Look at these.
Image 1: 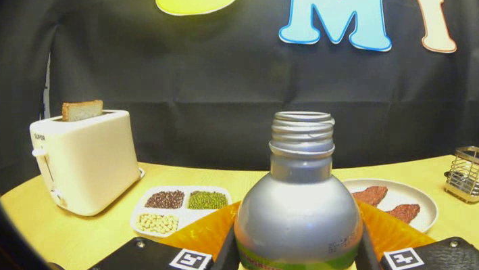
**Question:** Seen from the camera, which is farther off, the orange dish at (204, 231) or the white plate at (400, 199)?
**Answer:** The white plate

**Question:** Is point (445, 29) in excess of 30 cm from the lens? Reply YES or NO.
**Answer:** YES

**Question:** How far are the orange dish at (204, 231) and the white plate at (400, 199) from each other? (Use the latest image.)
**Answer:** 33.5 cm

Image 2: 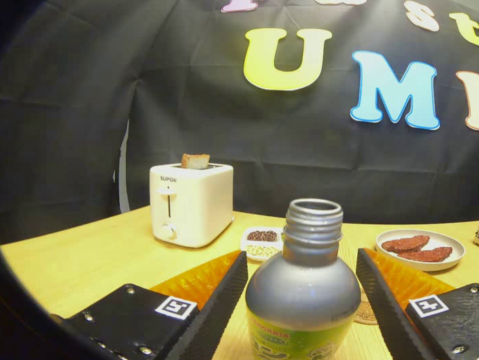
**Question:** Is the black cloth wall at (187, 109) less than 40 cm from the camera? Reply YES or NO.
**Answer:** NO

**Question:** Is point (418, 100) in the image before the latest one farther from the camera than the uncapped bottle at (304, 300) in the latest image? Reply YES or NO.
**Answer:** YES

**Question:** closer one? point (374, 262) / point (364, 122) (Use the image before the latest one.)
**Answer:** Point (374, 262)

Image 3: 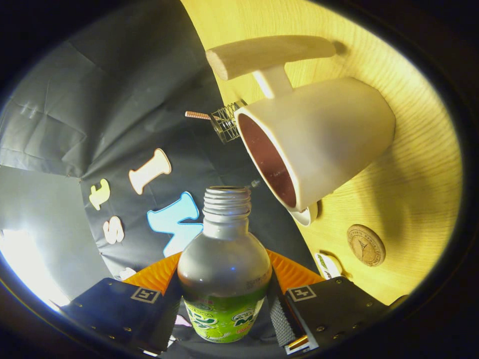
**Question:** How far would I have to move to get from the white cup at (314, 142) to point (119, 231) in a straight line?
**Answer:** 104.1 cm

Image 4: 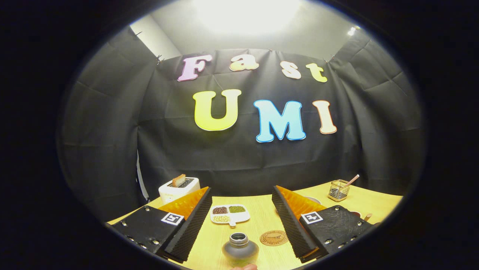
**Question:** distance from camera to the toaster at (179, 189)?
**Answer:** 35.4 cm

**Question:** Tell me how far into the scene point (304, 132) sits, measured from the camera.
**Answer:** 70.8 cm

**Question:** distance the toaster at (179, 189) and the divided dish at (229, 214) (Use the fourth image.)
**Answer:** 22.8 cm

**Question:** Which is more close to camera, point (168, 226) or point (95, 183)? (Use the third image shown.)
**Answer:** Point (168, 226)

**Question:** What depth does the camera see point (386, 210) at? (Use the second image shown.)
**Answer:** 57.1 cm

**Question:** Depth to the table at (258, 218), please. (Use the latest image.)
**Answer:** 36.5 cm

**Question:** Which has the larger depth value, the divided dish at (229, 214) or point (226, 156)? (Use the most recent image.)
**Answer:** Point (226, 156)

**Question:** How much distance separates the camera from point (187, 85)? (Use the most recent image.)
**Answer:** 74.3 cm

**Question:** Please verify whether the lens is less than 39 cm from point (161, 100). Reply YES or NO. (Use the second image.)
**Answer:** NO

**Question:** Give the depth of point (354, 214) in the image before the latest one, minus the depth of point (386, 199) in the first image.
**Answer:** -11.5 cm

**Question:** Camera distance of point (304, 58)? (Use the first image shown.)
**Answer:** 48.1 cm

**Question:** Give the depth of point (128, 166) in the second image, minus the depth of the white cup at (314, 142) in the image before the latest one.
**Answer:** 77.1 cm

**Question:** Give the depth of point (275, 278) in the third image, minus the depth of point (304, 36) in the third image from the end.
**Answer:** -50.3 cm

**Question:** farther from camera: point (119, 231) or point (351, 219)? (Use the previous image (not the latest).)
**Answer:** Point (119, 231)

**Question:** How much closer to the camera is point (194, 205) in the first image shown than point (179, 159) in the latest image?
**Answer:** 33.4 cm

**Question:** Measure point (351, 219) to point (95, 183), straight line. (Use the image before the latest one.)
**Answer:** 135.8 cm

